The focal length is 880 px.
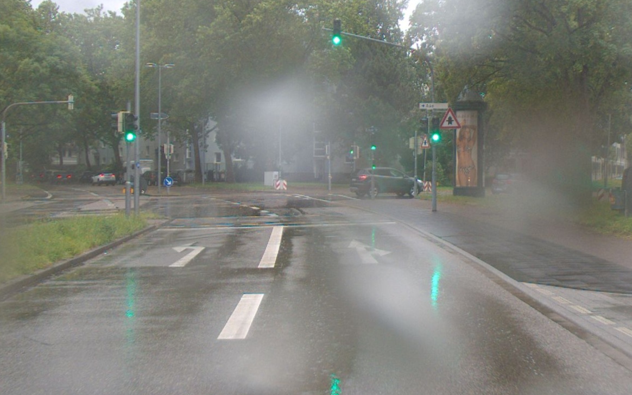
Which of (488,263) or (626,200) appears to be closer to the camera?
(488,263)

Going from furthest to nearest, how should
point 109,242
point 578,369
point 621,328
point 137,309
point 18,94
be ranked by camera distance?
1. point 18,94
2. point 109,242
3. point 137,309
4. point 621,328
5. point 578,369

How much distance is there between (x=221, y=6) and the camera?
66.8 metres

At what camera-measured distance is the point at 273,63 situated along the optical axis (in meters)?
68.0

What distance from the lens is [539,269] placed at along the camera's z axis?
13192mm

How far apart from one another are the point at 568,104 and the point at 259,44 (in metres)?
40.6

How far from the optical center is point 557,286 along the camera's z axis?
11.4 meters

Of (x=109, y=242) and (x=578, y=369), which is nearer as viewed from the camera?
(x=578, y=369)

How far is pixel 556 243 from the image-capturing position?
17.4m

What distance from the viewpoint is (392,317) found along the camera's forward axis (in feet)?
30.2

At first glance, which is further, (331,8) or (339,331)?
(331,8)

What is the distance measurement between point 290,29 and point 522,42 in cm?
3986

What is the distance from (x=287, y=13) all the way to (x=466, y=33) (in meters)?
38.8

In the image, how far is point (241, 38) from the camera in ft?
218

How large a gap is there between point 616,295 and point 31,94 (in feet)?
199

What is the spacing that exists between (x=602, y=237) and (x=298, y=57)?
51608 millimetres

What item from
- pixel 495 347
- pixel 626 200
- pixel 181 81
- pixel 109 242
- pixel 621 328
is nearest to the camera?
pixel 495 347

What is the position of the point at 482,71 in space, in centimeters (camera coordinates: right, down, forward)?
(753, -543, 3907)

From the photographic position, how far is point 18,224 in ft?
62.9

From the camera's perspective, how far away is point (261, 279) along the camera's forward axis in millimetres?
12564

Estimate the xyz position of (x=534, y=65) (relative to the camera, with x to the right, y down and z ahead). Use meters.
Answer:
(7.33, -4.22, 28.86)

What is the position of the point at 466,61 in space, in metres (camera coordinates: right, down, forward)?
(5.69, -4.92, 32.77)

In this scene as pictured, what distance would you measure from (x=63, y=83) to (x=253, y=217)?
1651 inches
